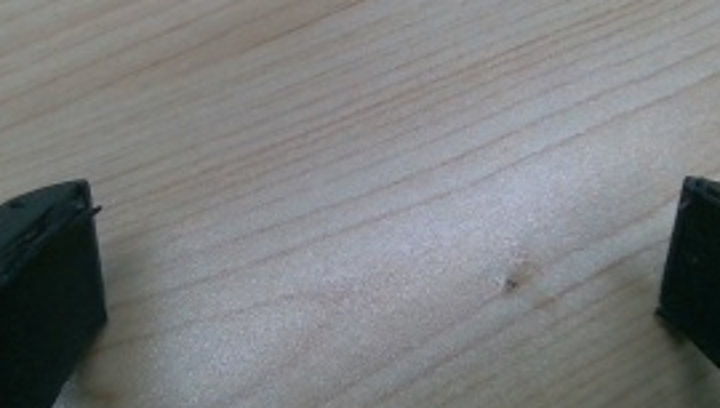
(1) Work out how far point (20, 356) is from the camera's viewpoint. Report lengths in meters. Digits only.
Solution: 0.067
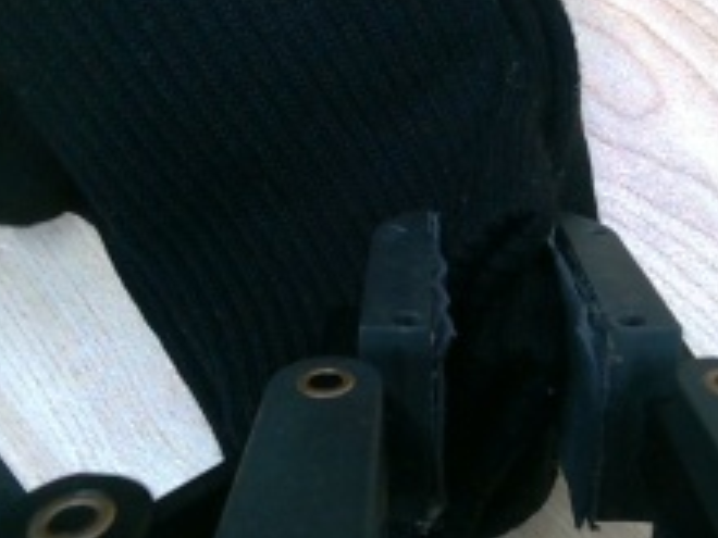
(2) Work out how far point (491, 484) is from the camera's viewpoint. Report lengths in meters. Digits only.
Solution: 0.089
